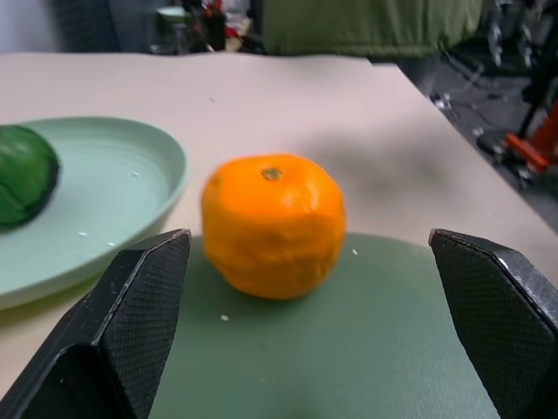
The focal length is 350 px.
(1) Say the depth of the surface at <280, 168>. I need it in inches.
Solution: The depth is 6.1 in.
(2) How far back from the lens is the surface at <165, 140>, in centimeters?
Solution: It's about 25.6 cm away.
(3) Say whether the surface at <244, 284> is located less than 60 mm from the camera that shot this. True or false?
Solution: false
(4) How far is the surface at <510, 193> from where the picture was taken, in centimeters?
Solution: It's about 24.8 cm away.
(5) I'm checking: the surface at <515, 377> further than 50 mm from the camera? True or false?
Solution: true
